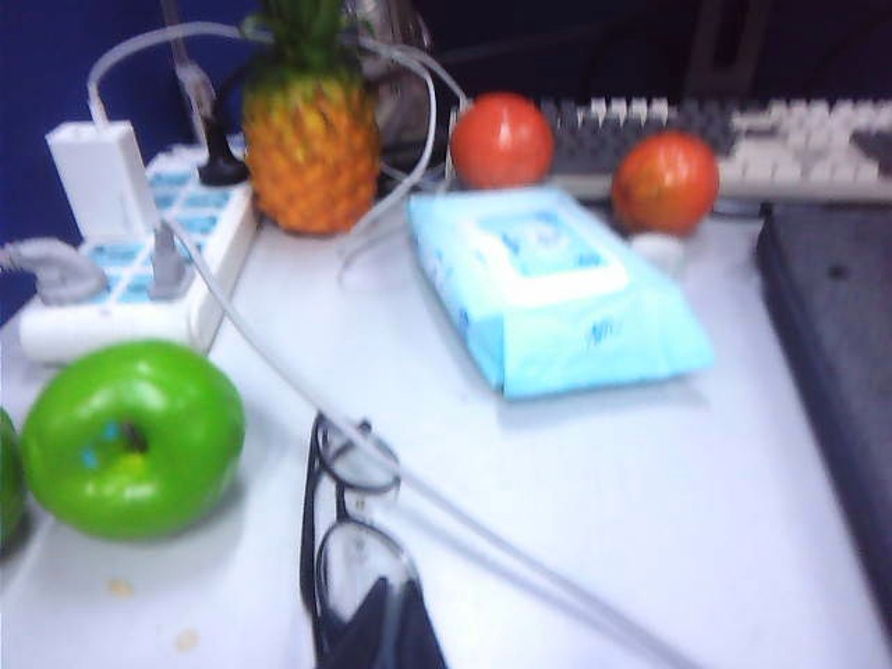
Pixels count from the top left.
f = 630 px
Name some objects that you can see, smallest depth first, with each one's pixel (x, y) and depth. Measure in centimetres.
1. green apple: [137, 439]; 24.5 cm
2. green apple: [13, 489]; 25.2 cm
3. blue wet wipes pack: [542, 296]; 35.1 cm
4. gray power plug: [172, 275]; 36.4 cm
5. gray power plug: [64, 276]; 36.4 cm
6. black laptop: [827, 272]; 39.5 cm
7. white charger: [102, 172]; 40.1 cm
8. orange pineapple: [310, 127]; 44.1 cm
9. red tomato: [669, 180]; 44.5 cm
10. red tomato: [503, 140]; 44.8 cm
11. white power strip: [222, 222]; 45.0 cm
12. computer keyboard: [839, 151]; 54.3 cm

